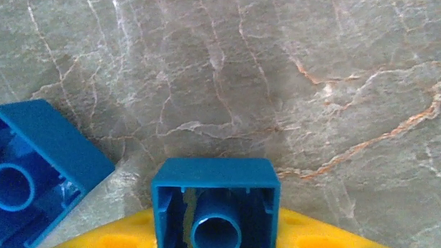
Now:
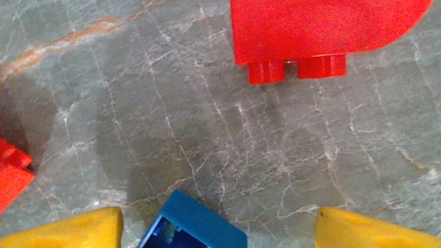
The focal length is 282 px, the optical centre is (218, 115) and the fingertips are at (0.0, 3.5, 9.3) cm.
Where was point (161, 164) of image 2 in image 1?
[24, 66]
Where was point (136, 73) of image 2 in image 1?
out of view
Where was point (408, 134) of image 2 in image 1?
[303, 42]
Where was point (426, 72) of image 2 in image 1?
out of view
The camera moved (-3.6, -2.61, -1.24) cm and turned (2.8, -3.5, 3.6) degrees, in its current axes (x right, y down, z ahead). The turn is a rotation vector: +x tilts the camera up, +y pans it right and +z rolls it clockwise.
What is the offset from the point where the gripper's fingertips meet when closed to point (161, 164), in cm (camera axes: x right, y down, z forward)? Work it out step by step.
In image 1: (24, 66)
Lens distortion: small
Corrected for the turn = (24, 66) rotated by (-2.8, 3.5, -3.6) degrees = (47, 93)
Shift in x = 47 − 161 = -114 px
Pixels from centre = 47 − 218 = -171 px
Depth = (focal length × move right − pixels from centre × move ahead) / shift = (282 × (-3.6) − (-171) × (-1.24)) / (-114) = (-1015.2 − 212.04) / (-114) = -1227.24 / (-114) = 10.8 cm
Right of the camera = (x − centre x) × depth / focal length = (161 − 218) × 10.8 / 282 = -2.2 cm
Down from the camera = (y − centre y) × depth / focal length = (164 − 115) × 10.8 / 282 = 1.9 cm
From the fingertips = (right, down, depth) − fingertips = (-2.2, 1.9, 10.8) − (0.0, 3.5, 9.3) = (-2.2, -1.6, 1.5) cm
If I closed now, would that point be between the fingertips? no
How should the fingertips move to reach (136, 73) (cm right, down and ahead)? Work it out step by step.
In image 1: out of view, so can't triangulate
Depth by eye ≈ 10.3 cm
Right of the camera = (x − centre x) × depth / focal length = (136 − 218) × 10.3 / 282 = -3.0 cm
Down from the camera = (y − centre y) × depth / focal length = (73 − 115) × 10.3 / 282 = -1.5 cm
From the fingertips = (right, down, depth) − fingertips = (-3.0, -1.5, 10.3) − (0.0, 3.5, 9.3) = (-3.0, -5.0, 1.0) cm
If I closed now, would that point be between the fingertips? no
